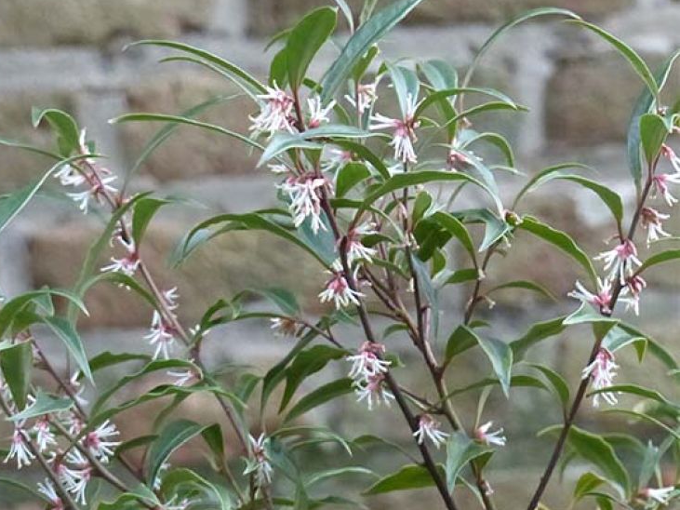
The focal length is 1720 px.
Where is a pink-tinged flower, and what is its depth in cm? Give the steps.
Position in the image: (400, 131)
Edge pixels: (406, 162), (407, 96)
Size in pixels = √((407 - 406)² + (162 - 96)²) = 66 px
Physical size ≈ 2.7 cm
Distance = focal length × physical size / size in pixels = 1720 × 2.7 / 66 = 70.4 cm
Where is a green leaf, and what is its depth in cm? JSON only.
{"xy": [368, 39], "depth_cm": 67.3}
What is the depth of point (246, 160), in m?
1.12
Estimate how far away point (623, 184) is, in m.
1.13
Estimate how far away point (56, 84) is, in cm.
111.7
